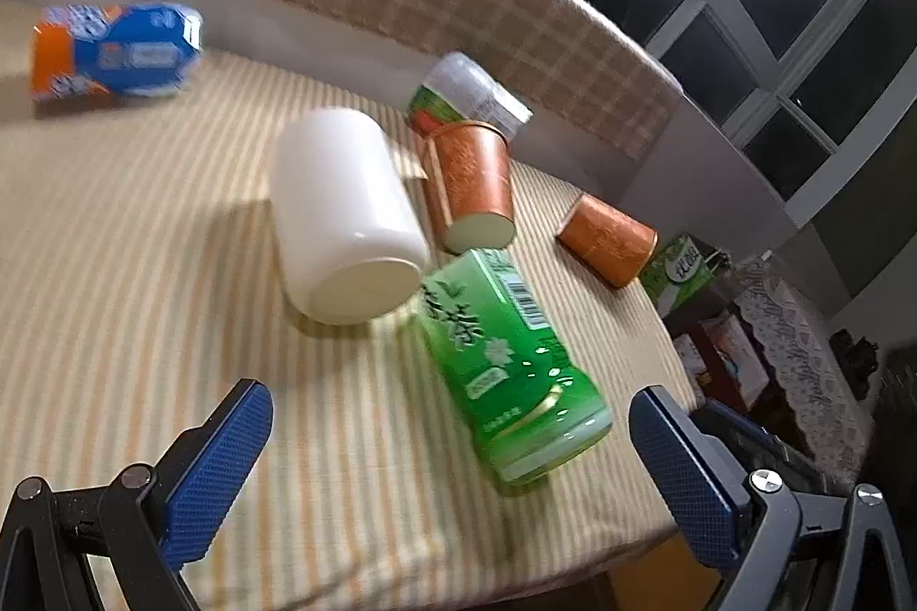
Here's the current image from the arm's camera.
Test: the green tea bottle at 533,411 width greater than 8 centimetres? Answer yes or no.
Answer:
no
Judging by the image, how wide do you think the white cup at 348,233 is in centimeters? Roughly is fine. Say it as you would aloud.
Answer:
seven centimetres
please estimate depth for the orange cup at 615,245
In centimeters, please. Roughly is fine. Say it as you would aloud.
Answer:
thirty-nine centimetres
